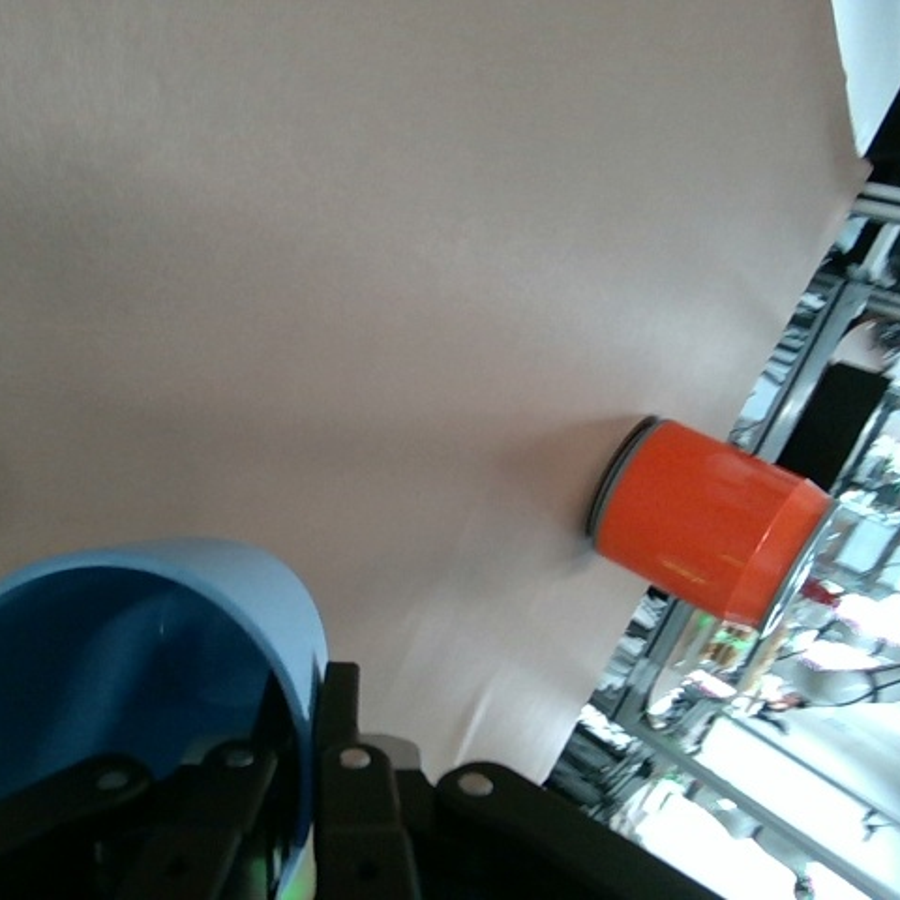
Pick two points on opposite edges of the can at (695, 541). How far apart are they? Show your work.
Real size: about 17.7 cm
Edges: (671, 595), (739, 449)
Size in pixels = sqrt((739 - 671)^2 + (595 - 449)^2) = 161 px
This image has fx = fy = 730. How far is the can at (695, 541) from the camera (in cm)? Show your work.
Distance from the camera = focal length * real size / size in pixels = 730 * 17.7 / 161 = 80.3 cm
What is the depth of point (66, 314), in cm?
27.0
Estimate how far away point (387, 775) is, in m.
0.12
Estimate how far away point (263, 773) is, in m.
0.12
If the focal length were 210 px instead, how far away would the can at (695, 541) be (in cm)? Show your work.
Distance from the camera = focal length * real size / size in pixels = 210 * 17.7 / 161 = 23.1 cm
